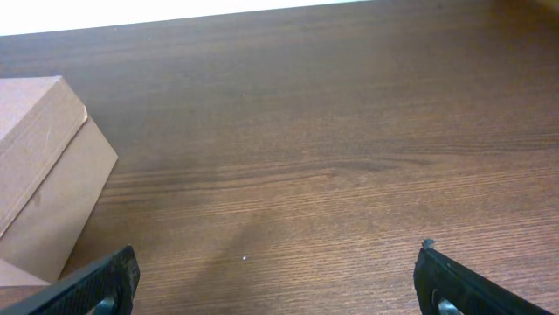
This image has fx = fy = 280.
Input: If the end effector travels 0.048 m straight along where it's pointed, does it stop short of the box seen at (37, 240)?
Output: yes
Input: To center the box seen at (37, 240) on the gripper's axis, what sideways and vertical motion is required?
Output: left 17.2 cm, down 6.7 cm
